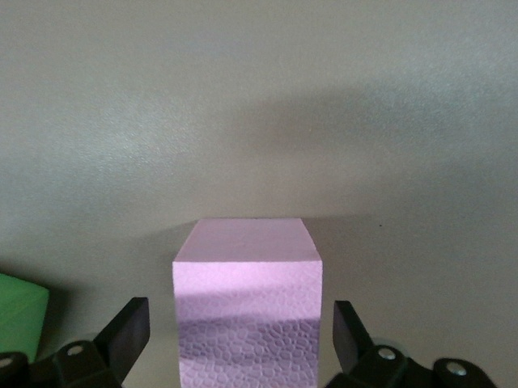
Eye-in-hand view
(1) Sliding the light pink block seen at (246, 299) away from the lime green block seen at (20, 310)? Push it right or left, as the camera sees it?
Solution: right
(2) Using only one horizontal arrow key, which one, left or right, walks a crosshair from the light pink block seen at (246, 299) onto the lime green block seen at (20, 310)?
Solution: left
